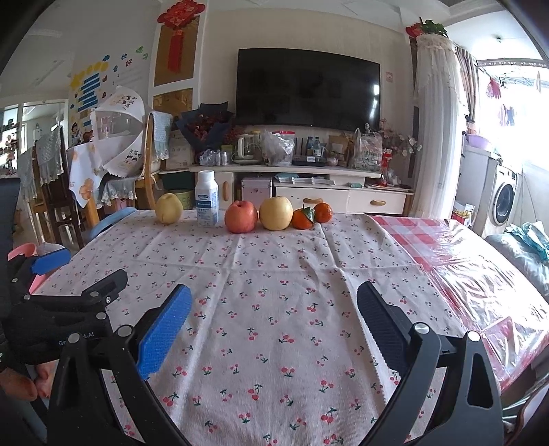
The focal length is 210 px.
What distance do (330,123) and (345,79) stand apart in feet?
1.401

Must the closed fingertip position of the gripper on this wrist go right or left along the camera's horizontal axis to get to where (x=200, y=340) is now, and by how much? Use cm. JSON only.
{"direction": "left", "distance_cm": 9.0}

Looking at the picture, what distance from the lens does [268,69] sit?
4.389 ft

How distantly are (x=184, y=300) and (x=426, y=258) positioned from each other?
18.12 inches

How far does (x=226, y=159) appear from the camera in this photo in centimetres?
141.5

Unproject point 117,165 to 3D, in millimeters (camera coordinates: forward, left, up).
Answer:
(1110, 1090, 426)

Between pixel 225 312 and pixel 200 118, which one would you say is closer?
pixel 225 312

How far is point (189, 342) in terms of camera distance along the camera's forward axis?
0.671 feet

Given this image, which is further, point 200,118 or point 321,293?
point 200,118

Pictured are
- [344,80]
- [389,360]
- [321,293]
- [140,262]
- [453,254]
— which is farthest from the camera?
[344,80]

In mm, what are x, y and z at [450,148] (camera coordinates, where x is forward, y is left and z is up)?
(1126, -1332, 606)

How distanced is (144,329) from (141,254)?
1.238ft

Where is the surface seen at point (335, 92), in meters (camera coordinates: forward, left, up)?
(1.413, -0.478, 1.092)

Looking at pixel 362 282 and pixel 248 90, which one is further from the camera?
pixel 248 90

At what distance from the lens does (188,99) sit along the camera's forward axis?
145.6 cm

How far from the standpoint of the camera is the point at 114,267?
31.8 centimetres

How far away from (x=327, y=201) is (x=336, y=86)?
38.08 inches

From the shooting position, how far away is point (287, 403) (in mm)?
146

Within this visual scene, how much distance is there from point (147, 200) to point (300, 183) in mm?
1158

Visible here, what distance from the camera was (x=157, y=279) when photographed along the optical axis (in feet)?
1.007

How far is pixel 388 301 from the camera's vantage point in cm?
27.0

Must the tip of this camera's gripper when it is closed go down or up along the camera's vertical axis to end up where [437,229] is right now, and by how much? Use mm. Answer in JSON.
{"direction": "up", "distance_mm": 32}

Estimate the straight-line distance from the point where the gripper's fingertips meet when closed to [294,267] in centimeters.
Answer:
23.3

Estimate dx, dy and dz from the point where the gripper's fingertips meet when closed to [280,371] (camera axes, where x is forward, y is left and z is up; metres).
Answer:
(0.052, -0.004, -0.111)

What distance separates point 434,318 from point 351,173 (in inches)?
54.45

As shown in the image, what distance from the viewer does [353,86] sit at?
4.522 ft

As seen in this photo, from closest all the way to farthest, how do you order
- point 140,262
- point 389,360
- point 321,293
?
point 389,360, point 321,293, point 140,262
